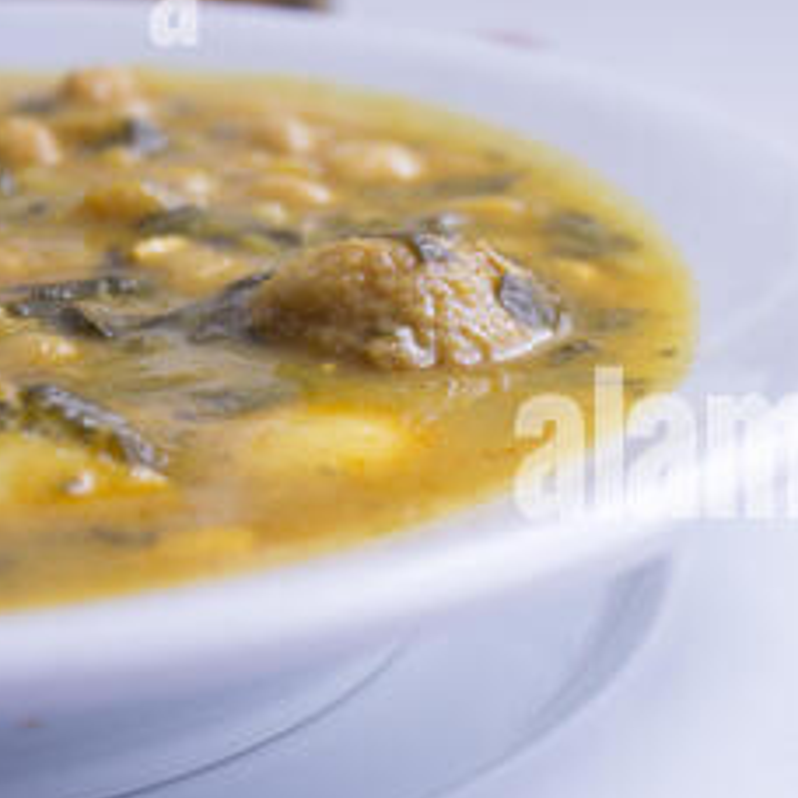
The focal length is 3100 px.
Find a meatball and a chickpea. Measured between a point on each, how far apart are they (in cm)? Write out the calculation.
Meatball: pixel (407, 302), depth ~ 35.9 cm
Chickpea: pixel (187, 260), depth ~ 39.1 cm
Offset across the image ~ 3.2 cm
Depth offset = 39.1 - 35.9 = 3.2 cm
Total distance = sqrt(offset across the image**2 + depth offset**2) = sqrt(3.2**2 + 3.2**2) = 4.5 cm
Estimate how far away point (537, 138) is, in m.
0.460
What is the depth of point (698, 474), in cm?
31.5
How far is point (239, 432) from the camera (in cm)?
33.8
